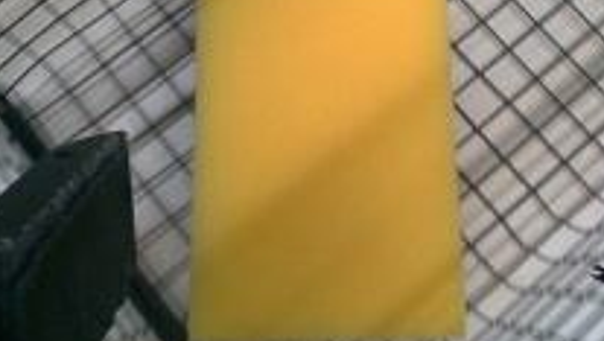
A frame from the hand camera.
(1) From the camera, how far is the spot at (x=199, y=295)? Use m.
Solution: 0.158m
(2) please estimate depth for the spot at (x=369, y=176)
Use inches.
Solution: 6.4in
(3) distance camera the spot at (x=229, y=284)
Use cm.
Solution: 15.8cm
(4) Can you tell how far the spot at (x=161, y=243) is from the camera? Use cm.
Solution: 19.4cm
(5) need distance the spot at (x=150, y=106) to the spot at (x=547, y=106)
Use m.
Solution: 0.126m
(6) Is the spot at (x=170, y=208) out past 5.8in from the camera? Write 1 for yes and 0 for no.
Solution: 1
